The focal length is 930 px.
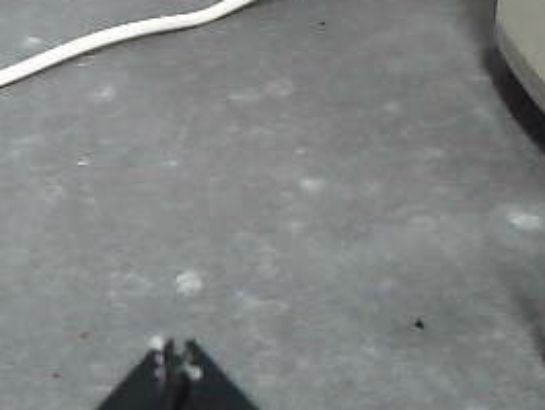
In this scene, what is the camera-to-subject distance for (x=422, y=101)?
0.428 metres

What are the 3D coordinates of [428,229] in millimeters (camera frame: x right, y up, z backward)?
(57, -9, -349)

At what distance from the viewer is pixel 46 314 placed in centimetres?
31.5

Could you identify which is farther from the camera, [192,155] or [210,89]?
[210,89]

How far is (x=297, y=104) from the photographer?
43.0cm

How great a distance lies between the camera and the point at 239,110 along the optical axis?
428 mm

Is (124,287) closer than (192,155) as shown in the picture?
Yes

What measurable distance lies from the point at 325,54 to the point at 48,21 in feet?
0.536

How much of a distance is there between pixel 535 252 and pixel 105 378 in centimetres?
15.5

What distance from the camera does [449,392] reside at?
0.931 feet

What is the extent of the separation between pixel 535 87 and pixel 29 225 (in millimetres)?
209

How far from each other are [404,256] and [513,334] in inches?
1.92

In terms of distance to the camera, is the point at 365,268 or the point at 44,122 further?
the point at 44,122

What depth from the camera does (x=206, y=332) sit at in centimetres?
30.5

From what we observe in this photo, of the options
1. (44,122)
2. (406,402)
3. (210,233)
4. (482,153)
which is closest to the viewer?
(406,402)

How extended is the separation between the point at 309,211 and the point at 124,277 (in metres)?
0.077

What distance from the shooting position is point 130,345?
11.87 inches

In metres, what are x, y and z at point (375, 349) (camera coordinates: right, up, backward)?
(0.032, -0.045, -0.299)

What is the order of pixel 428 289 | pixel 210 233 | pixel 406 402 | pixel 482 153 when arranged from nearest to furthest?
pixel 406 402
pixel 428 289
pixel 210 233
pixel 482 153

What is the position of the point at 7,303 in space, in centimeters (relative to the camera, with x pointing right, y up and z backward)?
(-9.3, -3.5, -32.0)

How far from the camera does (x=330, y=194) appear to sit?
1.210 feet

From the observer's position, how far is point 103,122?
42.1 centimetres

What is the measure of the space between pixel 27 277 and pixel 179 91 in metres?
0.144
